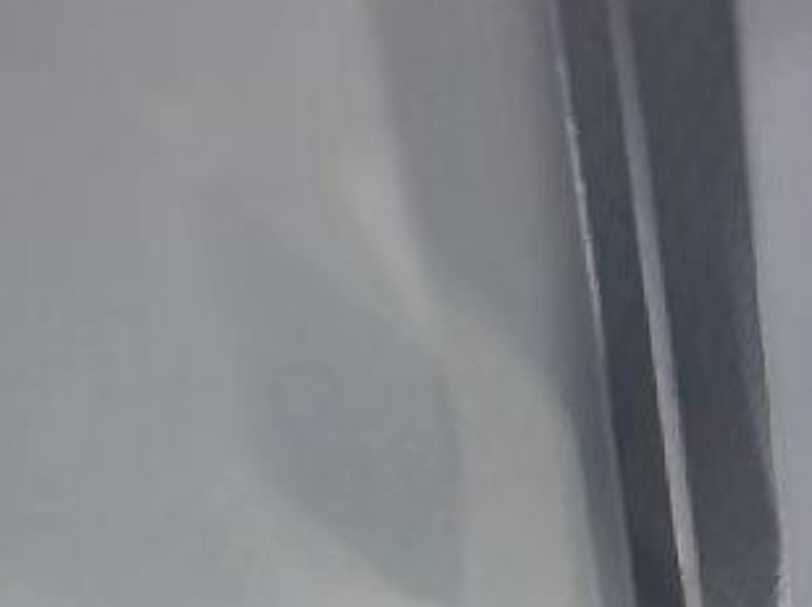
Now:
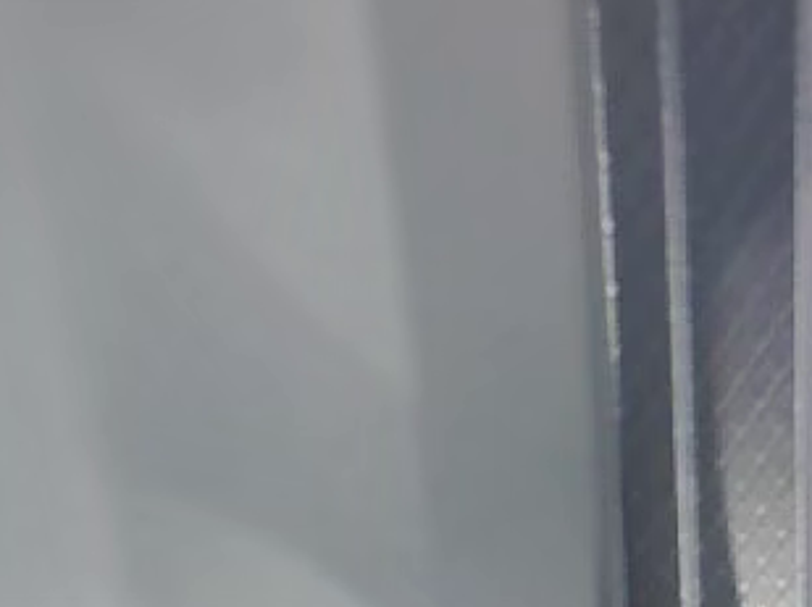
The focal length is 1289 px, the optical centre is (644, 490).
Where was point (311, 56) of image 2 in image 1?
[371, 85]
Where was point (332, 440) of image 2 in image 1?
[400, 414]
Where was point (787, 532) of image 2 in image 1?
[799, 479]
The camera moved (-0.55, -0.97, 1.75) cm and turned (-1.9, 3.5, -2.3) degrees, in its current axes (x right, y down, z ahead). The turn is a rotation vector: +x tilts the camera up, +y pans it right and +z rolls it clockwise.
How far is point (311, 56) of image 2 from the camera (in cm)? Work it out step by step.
Same point in image 1: (371, 85)
Lens distortion: small
With the camera's turn undone = (371, 85) rotated by (1.9, -3.5, 2.3) degrees = (302, 19)
Disparity in y = 19 - 56 = -37 px
Pixels from centre = 19 - 490 = -471 px
Depth = (focal length * move down - pixels from centre * move ahead) / disparity = (1289 * (-0.97) - (-471) * 1.75) / (-37) = (-1250.33 - (-824.25)) / (-37) = -426.08 / (-37) = 11.5 cm
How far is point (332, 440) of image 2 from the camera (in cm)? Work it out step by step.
Same point in image 1: (400, 414)
Lens distortion: small
With the camera's turn undone = (400, 414) rotated by (1.9, -3.5, 2.3) degrees = (321, 358)
Disparity in y = 358 - 440 = -82 px
Pixels from centre = 358 - 490 = -132 px
Depth = (focal length * move down - pixels from centre * move ahead) / disparity = (1289 * (-0.97) - (-132) * 1.75) / (-82) = (-1250.33 - (-231)) / (-82) = -1019.33 / (-82) = 12.4 cm
